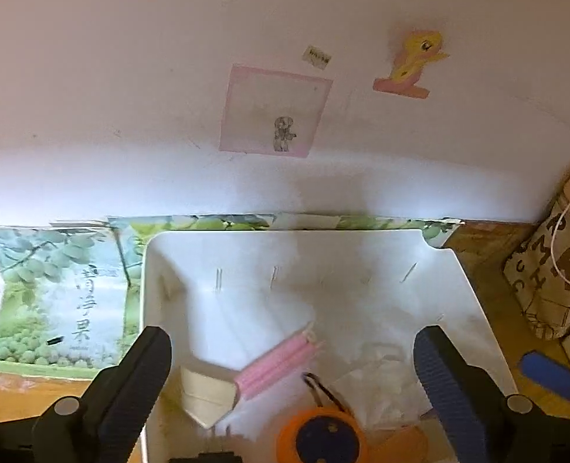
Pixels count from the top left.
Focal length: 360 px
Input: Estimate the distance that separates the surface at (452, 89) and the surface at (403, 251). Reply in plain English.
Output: About 0.194 m, straight-line.
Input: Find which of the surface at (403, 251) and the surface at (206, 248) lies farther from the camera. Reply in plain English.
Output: The surface at (403, 251) is further.
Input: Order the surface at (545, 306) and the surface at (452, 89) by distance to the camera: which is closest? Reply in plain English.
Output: The surface at (452, 89) is in front.
